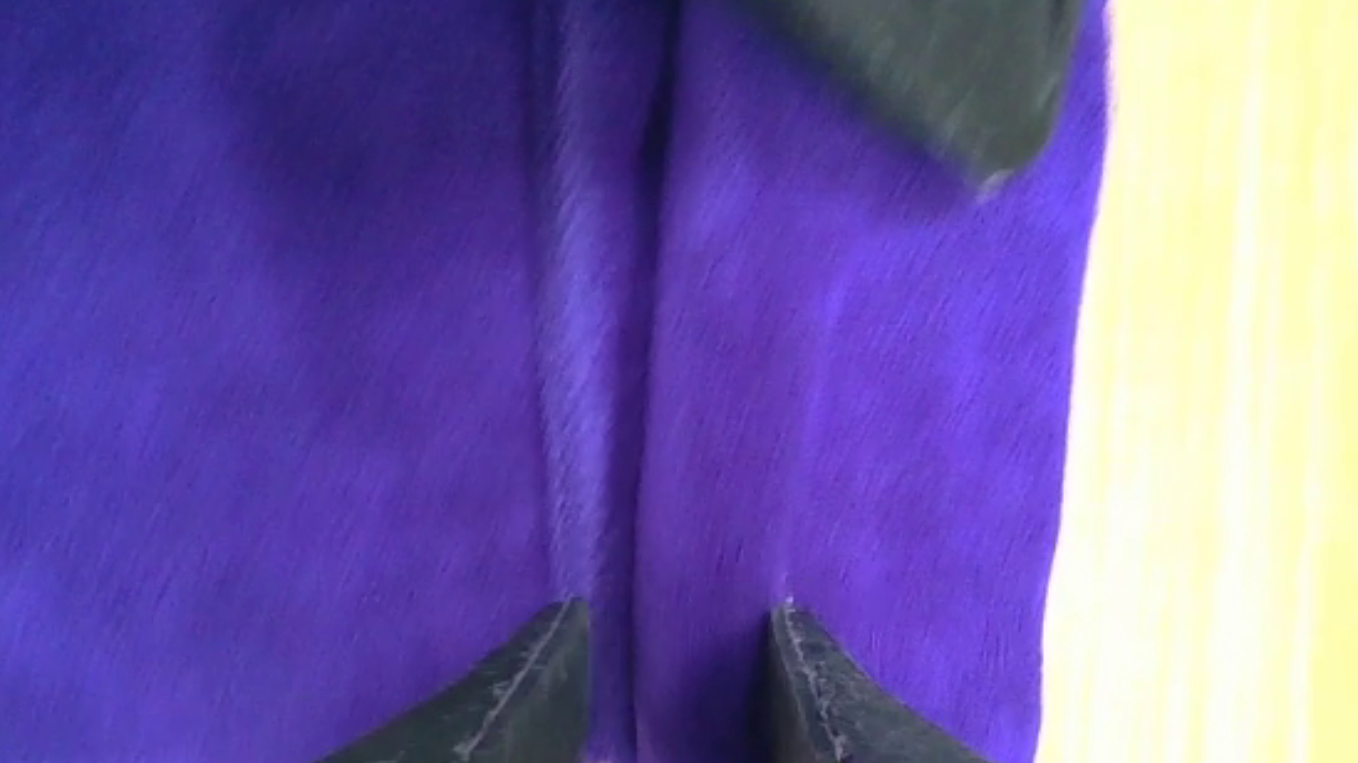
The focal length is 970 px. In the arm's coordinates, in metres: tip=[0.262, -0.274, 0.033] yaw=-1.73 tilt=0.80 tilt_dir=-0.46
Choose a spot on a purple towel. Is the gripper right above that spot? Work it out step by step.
Purple towel: pixel (286, 281)
Going straight down, the gripper lands at: (672, 619)
Error right in the picture: about -0.055 m
Error up in the picture: about 0.052 m
Picture right, in the arm's axes = (cos(yaw), sin(yaw)) = (cos(-1.73), sin(-1.73)) = (-0.159, -0.987)
Picture up, in the arm's axes = (-sin(yaw), cos(yaw)) = (0.987, -0.159)
Move = error right * picture right + error up * picture up = -0.055 * (-0.159, -0.987) + 0.052 * (0.987, -0.159) = (0.060, 0.046) m
New position = tip + move = (0.262, -0.274) + (0.060, 0.046) = (0.322, -0.228) m
Distance to move = sqrt(0.060^2 + 0.046^2) = 0.076 m
Lined up (within 0.02 m)? 0.076 >= 0.02, so no
